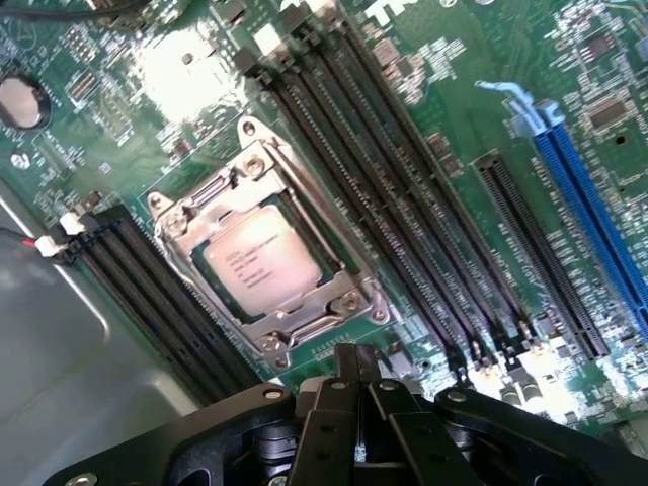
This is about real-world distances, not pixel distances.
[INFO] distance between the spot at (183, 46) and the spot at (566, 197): 152 mm.
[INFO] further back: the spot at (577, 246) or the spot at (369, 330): The spot at (369, 330).
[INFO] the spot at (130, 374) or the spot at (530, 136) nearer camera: The spot at (530, 136).
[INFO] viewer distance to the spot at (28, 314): 175 mm.
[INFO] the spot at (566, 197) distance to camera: 137 mm.
